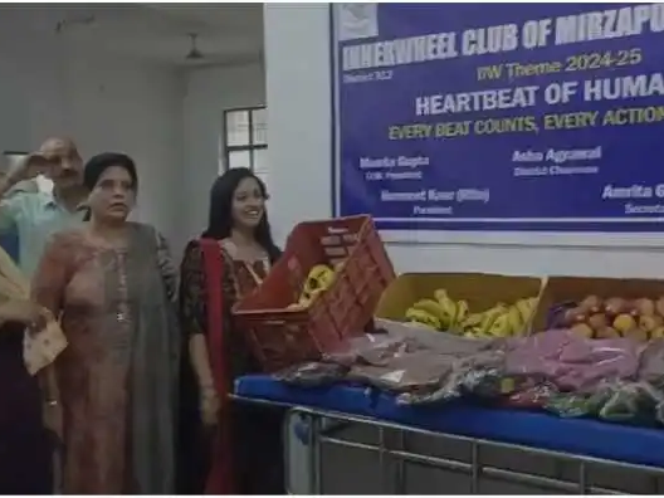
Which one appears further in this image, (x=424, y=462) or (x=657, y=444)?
(x=424, y=462)

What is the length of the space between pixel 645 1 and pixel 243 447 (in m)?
1.20

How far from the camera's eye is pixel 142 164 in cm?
197

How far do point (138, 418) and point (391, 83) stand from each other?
0.87 meters

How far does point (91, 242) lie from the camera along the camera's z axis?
6.45 feet

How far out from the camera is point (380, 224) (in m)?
2.07

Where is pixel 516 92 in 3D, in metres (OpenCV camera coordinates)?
(0.36, -0.31, 1.92)

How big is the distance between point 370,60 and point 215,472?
0.92 m

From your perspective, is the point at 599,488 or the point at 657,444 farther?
the point at 599,488

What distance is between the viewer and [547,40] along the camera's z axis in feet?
6.17

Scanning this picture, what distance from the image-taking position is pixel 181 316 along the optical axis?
2.05 m

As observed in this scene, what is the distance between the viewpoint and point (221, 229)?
204 centimetres

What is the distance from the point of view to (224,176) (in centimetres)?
200

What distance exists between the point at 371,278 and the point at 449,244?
0.58ft

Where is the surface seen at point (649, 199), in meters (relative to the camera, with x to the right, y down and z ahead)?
(0.58, -0.09, 1.81)

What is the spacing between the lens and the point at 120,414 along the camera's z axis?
2023mm

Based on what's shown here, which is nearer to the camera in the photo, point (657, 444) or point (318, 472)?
point (657, 444)

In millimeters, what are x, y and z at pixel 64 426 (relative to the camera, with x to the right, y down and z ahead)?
(-548, 365, 2004)

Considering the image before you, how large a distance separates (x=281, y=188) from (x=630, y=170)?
0.70 meters

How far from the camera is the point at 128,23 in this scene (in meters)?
1.96

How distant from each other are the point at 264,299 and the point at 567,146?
68 cm
